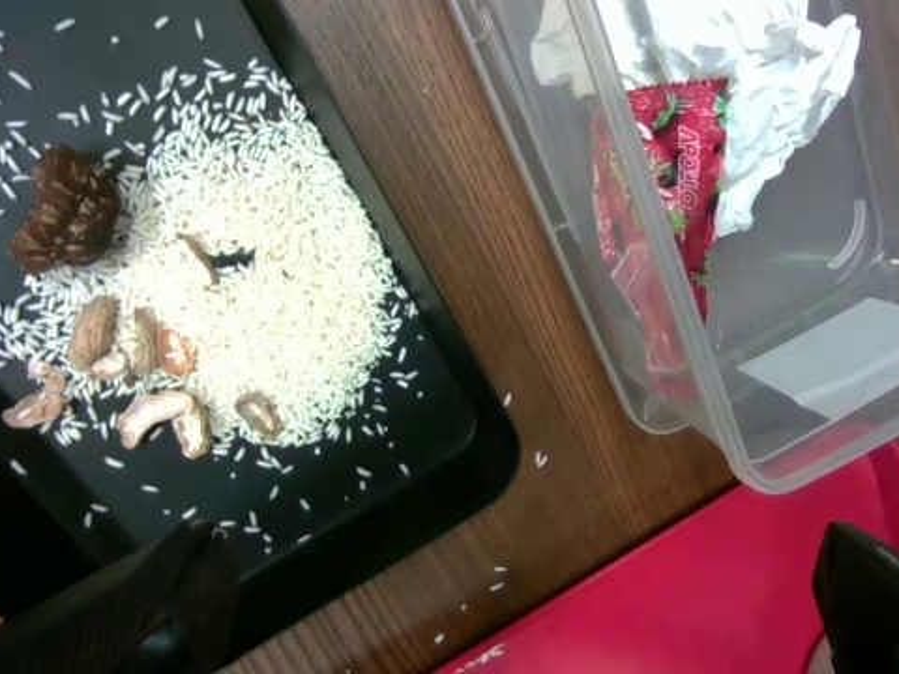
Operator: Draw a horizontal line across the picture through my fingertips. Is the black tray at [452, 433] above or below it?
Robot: above
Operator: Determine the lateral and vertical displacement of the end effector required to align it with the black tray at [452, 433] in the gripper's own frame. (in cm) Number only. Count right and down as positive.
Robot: -3.4, 9.1
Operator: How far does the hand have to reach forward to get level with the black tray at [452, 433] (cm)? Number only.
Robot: 16.3
